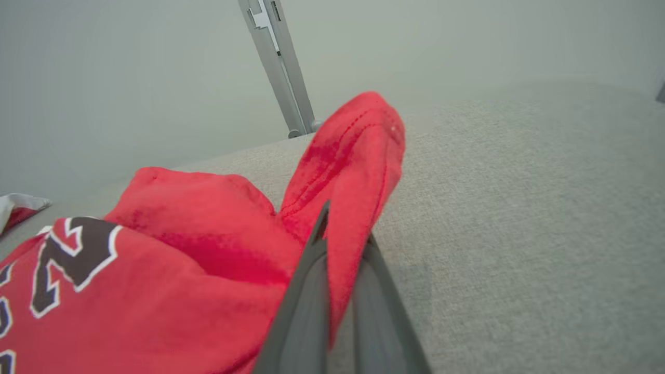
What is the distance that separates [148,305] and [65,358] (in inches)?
1.83

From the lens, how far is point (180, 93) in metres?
0.57

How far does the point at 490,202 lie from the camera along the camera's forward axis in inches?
7.03

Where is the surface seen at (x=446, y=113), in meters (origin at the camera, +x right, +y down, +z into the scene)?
(0.133, -0.084, 0.294)

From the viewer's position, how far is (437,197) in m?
0.19

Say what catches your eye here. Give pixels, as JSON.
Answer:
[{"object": "garment", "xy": [354, 172]}]

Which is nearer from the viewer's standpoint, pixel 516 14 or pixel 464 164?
pixel 464 164

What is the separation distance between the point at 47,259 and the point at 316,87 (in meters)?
0.55

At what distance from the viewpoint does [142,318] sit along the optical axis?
109 millimetres

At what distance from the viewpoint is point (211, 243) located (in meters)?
0.13

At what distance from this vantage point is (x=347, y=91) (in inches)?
23.87

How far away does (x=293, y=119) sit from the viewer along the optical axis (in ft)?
2.09

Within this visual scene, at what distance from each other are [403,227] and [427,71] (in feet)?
1.73

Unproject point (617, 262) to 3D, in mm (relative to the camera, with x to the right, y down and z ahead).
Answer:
(154, 41, 130)

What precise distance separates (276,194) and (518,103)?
0.28 meters

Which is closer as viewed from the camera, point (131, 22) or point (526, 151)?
point (526, 151)

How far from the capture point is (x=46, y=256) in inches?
5.26

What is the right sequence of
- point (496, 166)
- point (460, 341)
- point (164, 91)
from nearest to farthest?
point (460, 341) < point (496, 166) < point (164, 91)
